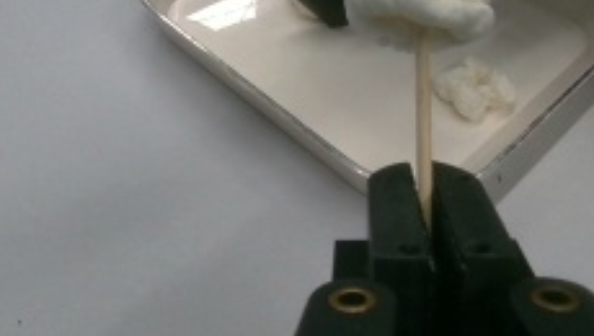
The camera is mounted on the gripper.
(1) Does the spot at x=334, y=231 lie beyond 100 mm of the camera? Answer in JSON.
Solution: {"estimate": true}
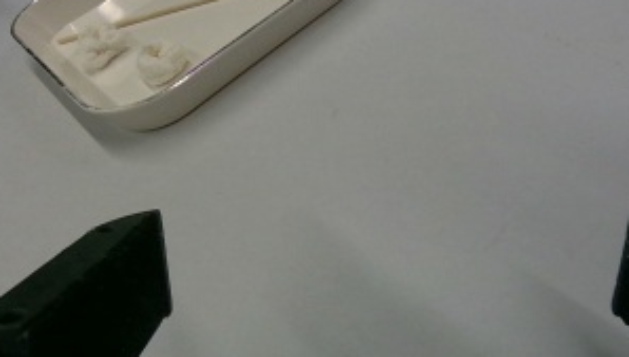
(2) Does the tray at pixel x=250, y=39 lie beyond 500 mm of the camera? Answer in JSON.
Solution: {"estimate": false}
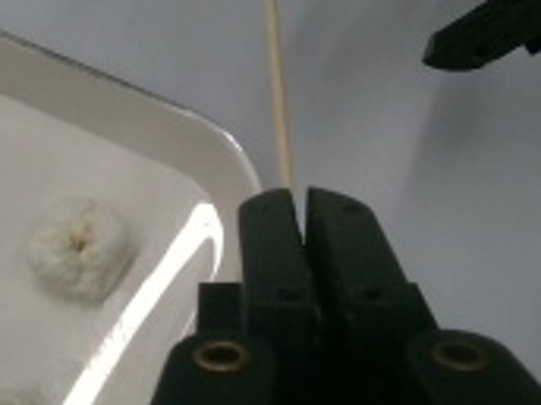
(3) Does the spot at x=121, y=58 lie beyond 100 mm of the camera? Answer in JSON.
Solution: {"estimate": true}
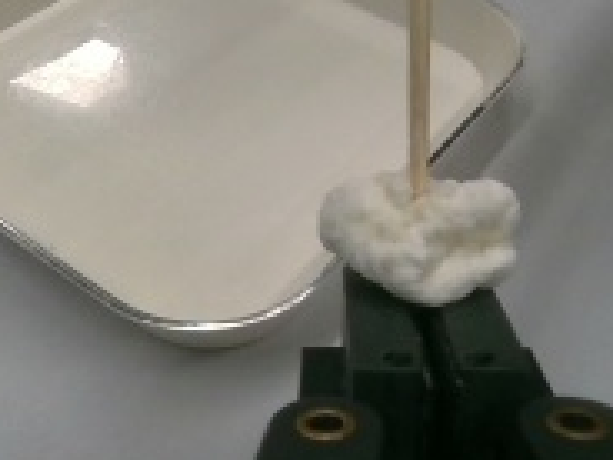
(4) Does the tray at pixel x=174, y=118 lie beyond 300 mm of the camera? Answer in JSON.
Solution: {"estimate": false}
